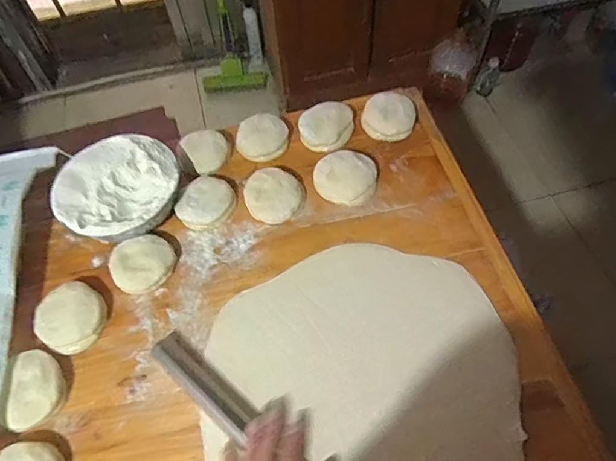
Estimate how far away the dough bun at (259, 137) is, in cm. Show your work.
Endpoints: (235, 137), (289, 137)
True size ≈ 9.6 cm
Size in the image = 289 - 235 = 54 px
Focal length ≈ 460 px
Depth = focal length × true size / size in the image = 460 × 9.6 / 54 = 81.8 cm
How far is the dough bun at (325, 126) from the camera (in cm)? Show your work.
Endpoints: (297, 126), (354, 126)
True size ≈ 10.3 cm
Size in the image = 354 - 297 = 57 px
Depth = focal length × true size / size in the image = 460 × 10.3 / 57 = 83.1 cm
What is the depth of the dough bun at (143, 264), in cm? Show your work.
Endpoints: (107, 262), (176, 262)
True size ≈ 10.5 cm
Size in the image = 176 - 107 = 69 px
Depth = focal length × true size / size in the image = 460 × 10.5 / 69 = 70.0 cm
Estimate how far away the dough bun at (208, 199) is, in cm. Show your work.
Endpoints: (175, 205), (235, 205)
True size ≈ 9.9 cm
Size in the image = 235 - 175 = 60 px
Depth = focal length × true size / size in the image = 460 × 9.9 / 60 = 75.9 cm
